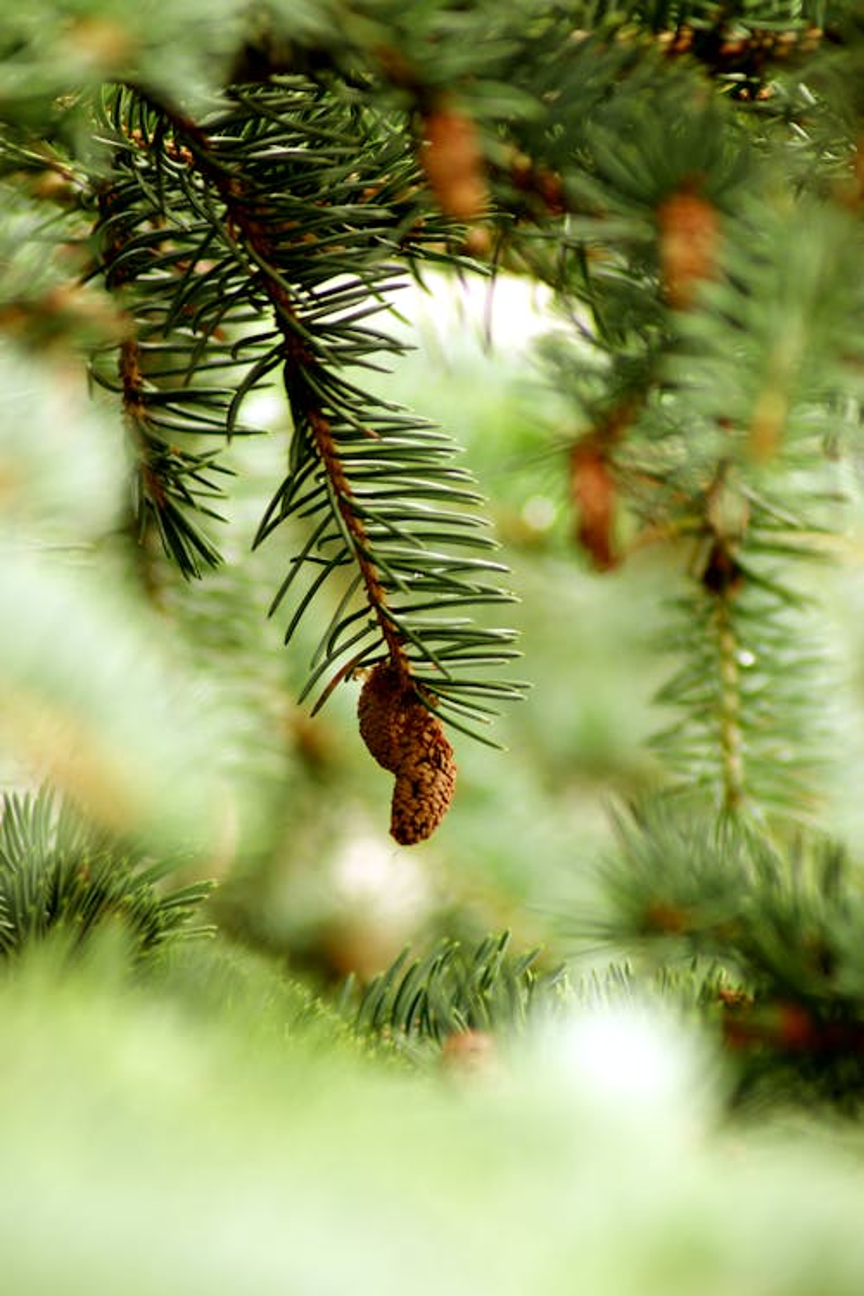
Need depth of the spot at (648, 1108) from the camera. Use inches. Roughly 11.7 inches from the viewpoint.
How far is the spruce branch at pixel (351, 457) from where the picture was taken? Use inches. The spruce branch at pixel (351, 457) sits about 18.1 inches away.
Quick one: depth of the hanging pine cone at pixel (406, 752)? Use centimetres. Roughly 45.1 centimetres.
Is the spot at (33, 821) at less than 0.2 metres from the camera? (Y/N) N.
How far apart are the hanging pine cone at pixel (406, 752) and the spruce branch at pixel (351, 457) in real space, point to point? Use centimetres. 6.8 centimetres
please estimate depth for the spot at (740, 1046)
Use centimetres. 41.4 centimetres.
